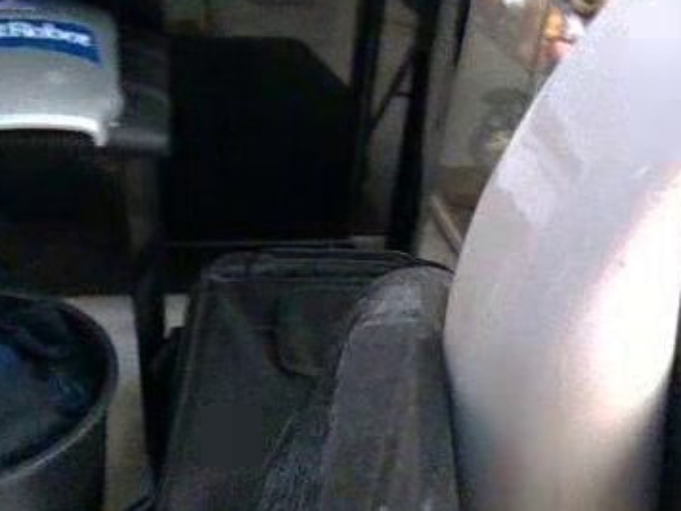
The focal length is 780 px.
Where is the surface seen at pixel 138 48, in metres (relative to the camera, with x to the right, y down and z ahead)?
(-0.210, -0.219, 0.857)

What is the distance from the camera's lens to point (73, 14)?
2.694ft

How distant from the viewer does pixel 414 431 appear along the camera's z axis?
58 millimetres

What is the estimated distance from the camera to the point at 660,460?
6.4 cm

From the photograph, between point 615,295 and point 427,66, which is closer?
point 615,295

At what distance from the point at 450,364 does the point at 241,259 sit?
0.92 meters

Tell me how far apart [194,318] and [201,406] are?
5.46 inches

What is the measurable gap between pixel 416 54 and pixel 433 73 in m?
0.03

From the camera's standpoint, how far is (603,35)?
6.0cm

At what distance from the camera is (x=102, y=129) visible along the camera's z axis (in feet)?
2.40

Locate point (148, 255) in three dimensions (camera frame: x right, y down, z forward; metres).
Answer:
(-0.200, 0.001, 0.841)

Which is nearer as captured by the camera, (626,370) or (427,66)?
(626,370)

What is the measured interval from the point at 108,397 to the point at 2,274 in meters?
0.52

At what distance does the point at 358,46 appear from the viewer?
1.07 m

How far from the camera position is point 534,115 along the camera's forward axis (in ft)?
0.20

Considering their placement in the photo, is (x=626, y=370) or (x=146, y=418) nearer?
(x=626, y=370)

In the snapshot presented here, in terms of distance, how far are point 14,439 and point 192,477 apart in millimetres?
153

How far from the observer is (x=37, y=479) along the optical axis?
647mm

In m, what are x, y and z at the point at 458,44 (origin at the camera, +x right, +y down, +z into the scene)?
(0.142, -0.251, 0.908)

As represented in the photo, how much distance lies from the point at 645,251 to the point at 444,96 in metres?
0.92

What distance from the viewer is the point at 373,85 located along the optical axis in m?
1.12
